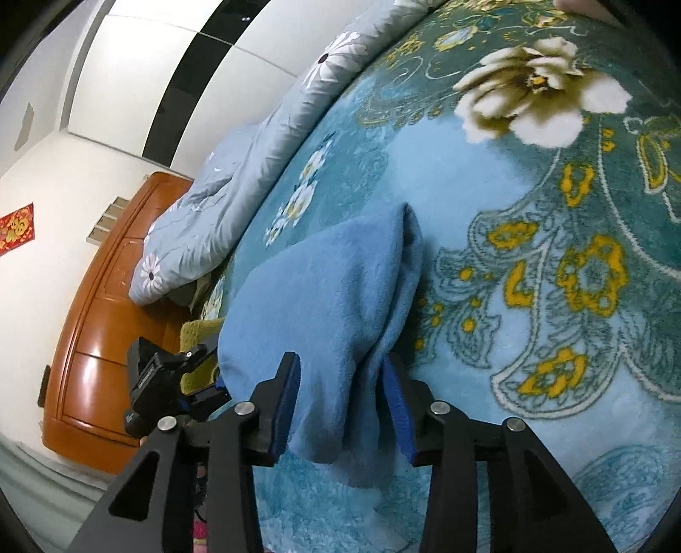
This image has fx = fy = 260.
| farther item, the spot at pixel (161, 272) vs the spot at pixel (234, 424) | spot at pixel (161, 272) |
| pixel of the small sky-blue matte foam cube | Not in view. |
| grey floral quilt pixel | (238, 179) |
